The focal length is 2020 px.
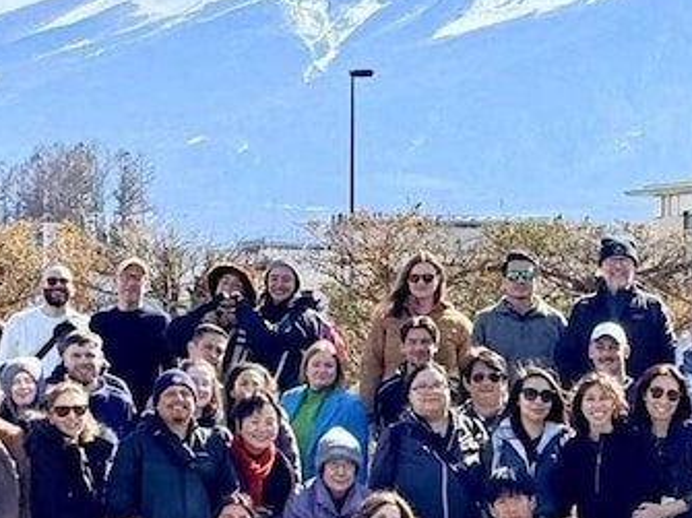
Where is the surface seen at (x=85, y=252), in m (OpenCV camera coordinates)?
(-2.37, -0.06, 18.66)

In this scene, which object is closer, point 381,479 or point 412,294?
point 381,479

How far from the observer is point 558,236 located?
17.8 metres

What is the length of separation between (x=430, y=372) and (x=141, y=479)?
4.26 feet

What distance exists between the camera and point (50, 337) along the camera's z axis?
10725 mm

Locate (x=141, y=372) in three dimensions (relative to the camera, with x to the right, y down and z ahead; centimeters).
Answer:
(-109, 61, 1094)

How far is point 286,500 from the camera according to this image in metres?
8.98

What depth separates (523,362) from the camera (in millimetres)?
10485

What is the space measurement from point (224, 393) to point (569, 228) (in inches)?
339

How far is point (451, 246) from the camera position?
1800 centimetres

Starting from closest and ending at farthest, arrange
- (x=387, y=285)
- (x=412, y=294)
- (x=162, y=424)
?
(x=162, y=424), (x=412, y=294), (x=387, y=285)

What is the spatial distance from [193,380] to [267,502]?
2.07ft

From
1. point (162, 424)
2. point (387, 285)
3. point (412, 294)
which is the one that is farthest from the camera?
point (387, 285)

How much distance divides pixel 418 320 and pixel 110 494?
1.93m

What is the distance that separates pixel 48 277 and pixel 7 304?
237 inches

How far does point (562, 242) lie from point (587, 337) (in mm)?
7282

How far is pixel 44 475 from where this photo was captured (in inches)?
335

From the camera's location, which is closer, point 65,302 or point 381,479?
point 381,479

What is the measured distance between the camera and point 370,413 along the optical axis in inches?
402

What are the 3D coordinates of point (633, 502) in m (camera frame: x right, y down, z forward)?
(1.22, 1.03, 8.54)

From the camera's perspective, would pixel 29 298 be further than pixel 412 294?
Yes

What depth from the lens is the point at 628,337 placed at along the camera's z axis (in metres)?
10.5

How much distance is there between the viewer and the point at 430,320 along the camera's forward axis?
9.86m
